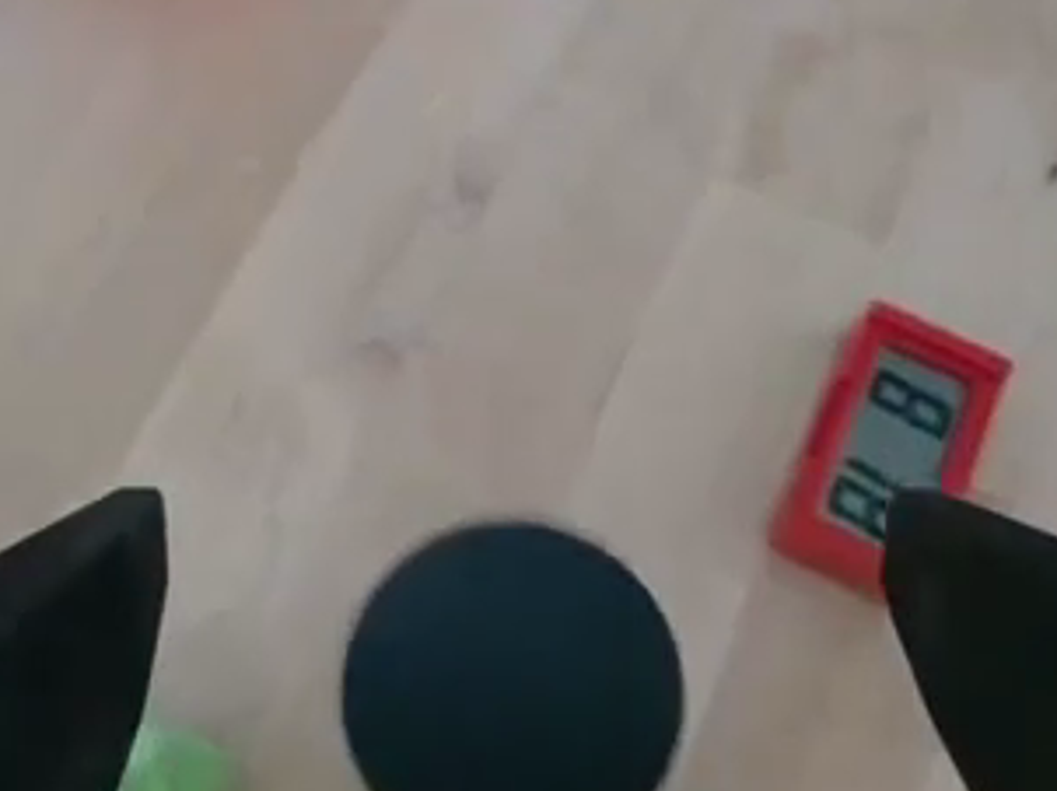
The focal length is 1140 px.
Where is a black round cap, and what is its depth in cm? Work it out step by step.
Pixel: (516, 687)
Endpoints: (341, 694), (680, 694)
Apparent size = 680 - 341 = 339 px
Physical size ≈ 4.5 cm
Distance from the camera = focal length * physical size / apparent size = 1140 * 4.5 / 339 = 15.1 cm
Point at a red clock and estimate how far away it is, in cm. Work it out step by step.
Pixel: (887, 446)
Endpoints: (836, 584), (942, 329)
Apparent size = sqrt((942 - 836)^2 + (584 - 329)^2) = 276 px
Physical size ≈ 6.2 cm
Distance from the camera = focal length * physical size / apparent size = 1140 * 6.2 / 276 = 25.6 cm
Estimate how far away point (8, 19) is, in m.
0.296
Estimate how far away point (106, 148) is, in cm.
28.4
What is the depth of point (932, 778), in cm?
23.9
